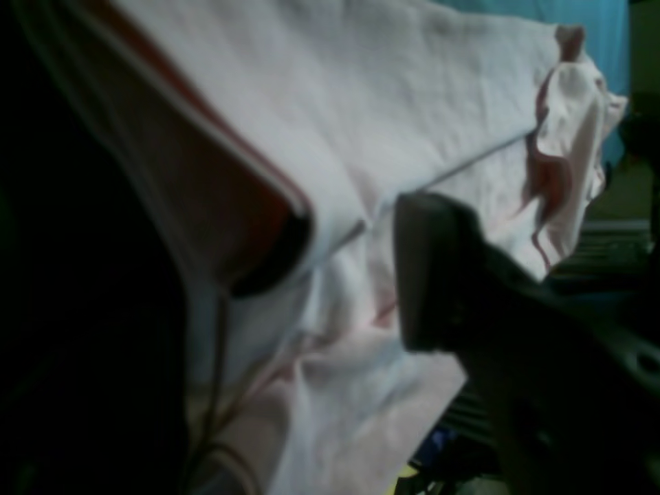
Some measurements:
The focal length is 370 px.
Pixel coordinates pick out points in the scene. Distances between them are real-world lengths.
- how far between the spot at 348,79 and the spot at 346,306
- 8.8 cm
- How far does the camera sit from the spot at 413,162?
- 17.8 cm
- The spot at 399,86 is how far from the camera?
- 17.1 cm
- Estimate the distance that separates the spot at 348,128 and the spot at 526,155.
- 20.7 cm
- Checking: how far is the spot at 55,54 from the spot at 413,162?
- 14.1 cm
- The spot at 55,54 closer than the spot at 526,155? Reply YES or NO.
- YES
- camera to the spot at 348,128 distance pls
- 14.8 cm
